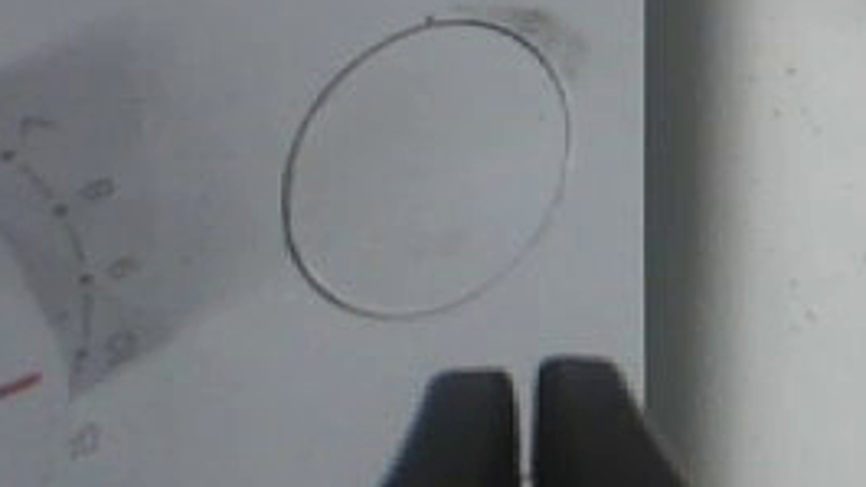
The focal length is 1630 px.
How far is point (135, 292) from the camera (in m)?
0.16
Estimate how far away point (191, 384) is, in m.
0.17
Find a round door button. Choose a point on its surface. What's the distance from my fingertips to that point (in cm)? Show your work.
Where the fingertips would meet: at (491, 484), depth ≈ 12.0 cm
Round door button: at (429, 171), depth ≈ 17.5 cm
Ahead = object depth - fingertip depth = 17.5 - 12.0 = 5.5 cm
Right of the fingertips ≈ -0.7 cm
Down from the fingertips ≈ -1.9 cm
Distance = sqrt(ahead^2 + right^2 + down^2) = sqrt(5.5^2 + (-0.7)^2 + (-1.9)^2) = 5.9 cm
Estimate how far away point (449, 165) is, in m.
0.18
